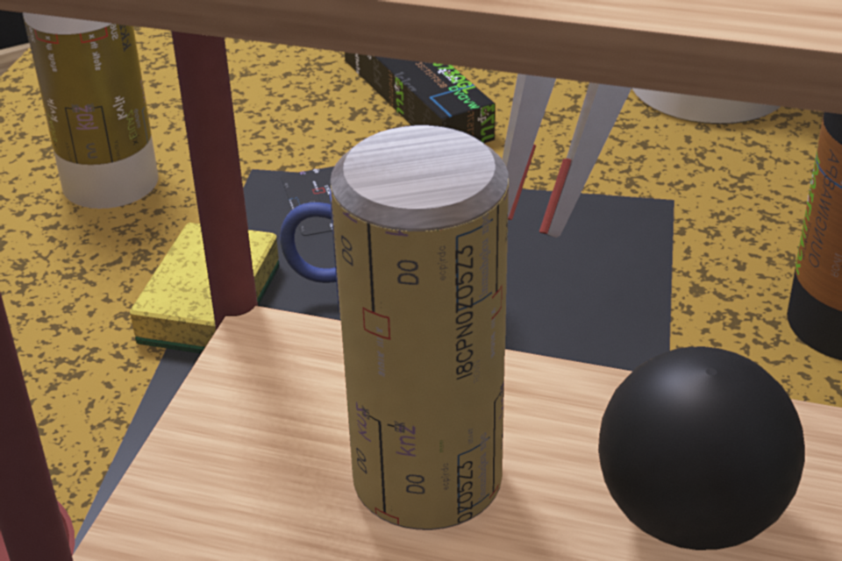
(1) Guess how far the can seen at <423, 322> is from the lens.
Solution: The can seen at <423, 322> sits about 403 millimetres away.
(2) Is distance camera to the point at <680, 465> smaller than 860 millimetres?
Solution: Yes
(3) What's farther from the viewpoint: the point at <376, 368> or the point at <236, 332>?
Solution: That would be the point at <236, 332>.
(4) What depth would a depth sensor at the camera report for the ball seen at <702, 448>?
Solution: About 414 millimetres.
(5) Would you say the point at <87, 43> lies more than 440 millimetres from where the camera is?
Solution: Yes
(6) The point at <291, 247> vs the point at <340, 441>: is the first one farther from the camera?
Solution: Yes
